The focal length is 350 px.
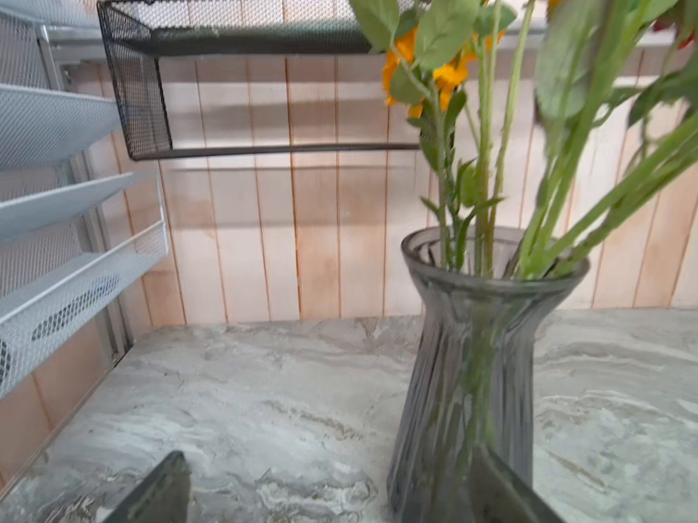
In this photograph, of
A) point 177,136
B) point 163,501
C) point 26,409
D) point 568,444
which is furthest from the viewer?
point 177,136

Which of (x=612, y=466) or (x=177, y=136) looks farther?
(x=177, y=136)

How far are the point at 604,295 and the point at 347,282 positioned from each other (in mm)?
420

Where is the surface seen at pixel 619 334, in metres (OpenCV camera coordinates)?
(0.380, 0.096, 0.519)

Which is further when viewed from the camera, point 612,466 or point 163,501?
point 612,466

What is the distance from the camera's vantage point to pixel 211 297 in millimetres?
539

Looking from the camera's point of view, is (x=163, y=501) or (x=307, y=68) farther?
(x=307, y=68)

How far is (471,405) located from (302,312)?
38.8 centimetres

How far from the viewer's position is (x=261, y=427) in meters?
0.363

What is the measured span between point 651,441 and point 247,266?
50.5 cm

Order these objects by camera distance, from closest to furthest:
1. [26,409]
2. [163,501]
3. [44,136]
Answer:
1. [163,501]
2. [44,136]
3. [26,409]

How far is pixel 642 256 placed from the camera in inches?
22.95

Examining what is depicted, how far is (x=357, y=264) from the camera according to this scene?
21.40 inches

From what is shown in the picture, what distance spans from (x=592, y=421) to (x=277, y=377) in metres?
0.343

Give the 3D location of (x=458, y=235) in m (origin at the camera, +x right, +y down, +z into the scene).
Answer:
(0.065, -0.015, 0.216)

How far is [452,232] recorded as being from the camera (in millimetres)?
230

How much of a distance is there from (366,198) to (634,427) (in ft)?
1.260

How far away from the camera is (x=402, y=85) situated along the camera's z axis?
0.252 meters

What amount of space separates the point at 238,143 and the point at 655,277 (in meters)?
0.682

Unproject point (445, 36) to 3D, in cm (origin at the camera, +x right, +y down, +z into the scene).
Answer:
(5.8, -13.0, 22.1)

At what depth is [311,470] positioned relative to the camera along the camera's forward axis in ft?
1.045

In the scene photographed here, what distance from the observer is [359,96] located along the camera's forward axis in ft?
1.601

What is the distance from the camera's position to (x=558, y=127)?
0.128 m
